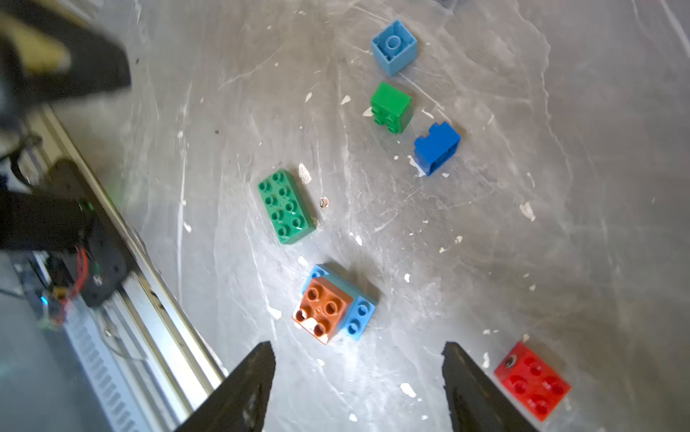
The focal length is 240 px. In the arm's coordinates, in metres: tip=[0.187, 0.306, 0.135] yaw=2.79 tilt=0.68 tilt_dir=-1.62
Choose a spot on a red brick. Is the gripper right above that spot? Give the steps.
Red brick: pixel (532, 379)
Where the gripper would land: (386, 305)
Error right in the picture ≈ 0.104 m
Error up in the picture ≈ -0.041 m
Picture right, in the arm's axes = (cos(yaw), sin(yaw)) = (cos(2.79), sin(2.79)) = (-0.939, 0.344)
Picture up, in the arm's axes = (-sin(yaw), cos(yaw)) = (-0.344, -0.939)
Move = error right × picture right + error up × picture up = 0.104 × (-0.939, 0.344) + (-0.041) × (-0.344, -0.939) = (-0.084, 0.074) m
New position = tip + move = (0.187, 0.306) + (-0.084, 0.074) = (0.103, 0.380) m
Distance to move = √((-0.084)² + 0.074²) = 0.112 m
Lined up (within 0.02 m)? 0.112 ≥ 0.02, so no
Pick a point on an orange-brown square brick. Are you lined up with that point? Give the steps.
Orange-brown square brick: pixel (324, 307)
Where the gripper would land: (386, 305)
Error right in the picture ≈ -0.043 m
Error up in the picture ≈ 0.003 m
Picture right, in the arm's axes = (cos(yaw), sin(yaw)) = (cos(2.79), sin(2.79)) = (-0.939, 0.344)
Picture up, in the arm's axes = (-sin(yaw), cos(yaw)) = (-0.344, -0.939)
Move = error right × picture right + error up × picture up = -0.043 × (-0.939, 0.344) + 0.003 × (-0.344, -0.939) = (0.039, -0.018) m
New position = tip + move = (0.187, 0.306) + (0.039, -0.018) = (0.226, 0.288) m
Distance to move = √(0.039² + (-0.018)²) = 0.043 m
Lined up (within 0.02 m)? 0.043 ≥ 0.02, so no
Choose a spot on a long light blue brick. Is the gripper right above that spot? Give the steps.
Long light blue brick: pixel (358, 314)
Where the gripper would land: (386, 305)
Error right in the picture ≈ -0.021 m
Error up in the picture ≈ -0.004 m
Picture right, in the arm's axes = (cos(yaw), sin(yaw)) = (cos(2.79), sin(2.79)) = (-0.939, 0.344)
Picture up, in the arm's axes = (-sin(yaw), cos(yaw)) = (-0.344, -0.939)
Move = error right × picture right + error up × picture up = -0.021 × (-0.939, 0.344) + (-0.004) × (-0.344, -0.939) = (0.021, -0.003) m
New position = tip + move = (0.187, 0.306) + (0.021, -0.003) = (0.208, 0.303) m
Distance to move = √(0.021² + (-0.003)²) = 0.021 m
Lined up (within 0.02 m)? 0.021 ≥ 0.02, so no
